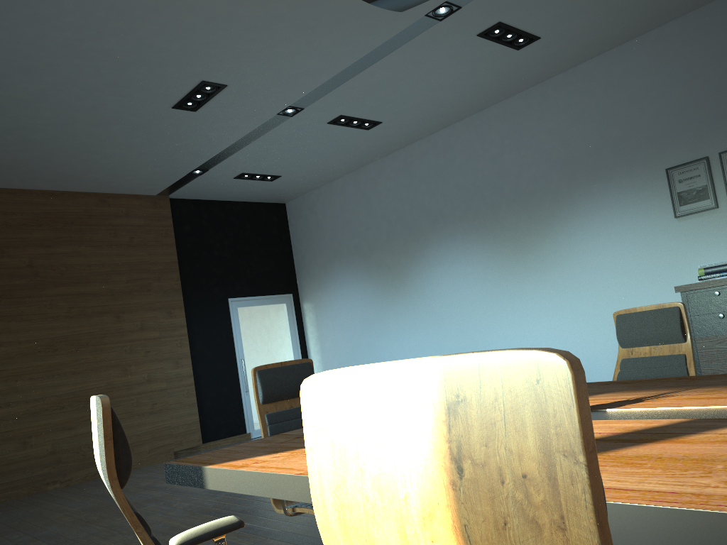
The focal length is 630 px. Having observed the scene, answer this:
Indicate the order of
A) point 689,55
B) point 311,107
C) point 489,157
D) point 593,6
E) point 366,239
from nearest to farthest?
point 593,6 < point 689,55 < point 311,107 < point 489,157 < point 366,239

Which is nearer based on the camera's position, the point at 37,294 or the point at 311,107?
the point at 311,107

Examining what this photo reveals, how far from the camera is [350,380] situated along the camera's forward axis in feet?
2.44

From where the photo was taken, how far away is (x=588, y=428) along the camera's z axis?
532 mm

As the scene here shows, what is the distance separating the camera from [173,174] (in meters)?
8.21

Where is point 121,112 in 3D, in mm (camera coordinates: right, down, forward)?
(-2338, -1824, 6064)

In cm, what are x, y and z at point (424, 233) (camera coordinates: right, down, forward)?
(82, -91, 838)

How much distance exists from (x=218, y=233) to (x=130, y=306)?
1.87 m

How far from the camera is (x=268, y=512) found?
4.79 meters

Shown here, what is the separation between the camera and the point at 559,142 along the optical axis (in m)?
6.86

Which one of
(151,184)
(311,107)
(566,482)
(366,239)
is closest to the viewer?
(566,482)

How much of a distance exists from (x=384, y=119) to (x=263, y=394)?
4.85m

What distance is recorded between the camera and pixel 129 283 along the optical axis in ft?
28.1

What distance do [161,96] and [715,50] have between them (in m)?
5.07

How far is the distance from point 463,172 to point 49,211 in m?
5.28

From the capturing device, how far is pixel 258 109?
6504mm

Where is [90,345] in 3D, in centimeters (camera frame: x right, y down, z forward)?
(-351, 57, 809)

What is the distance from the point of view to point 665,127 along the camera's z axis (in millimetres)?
6026

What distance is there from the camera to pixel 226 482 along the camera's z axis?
2.17m

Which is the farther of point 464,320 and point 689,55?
point 464,320

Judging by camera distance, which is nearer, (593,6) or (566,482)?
(566,482)

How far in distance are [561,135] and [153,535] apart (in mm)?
6461

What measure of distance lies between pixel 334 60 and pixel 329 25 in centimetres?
62
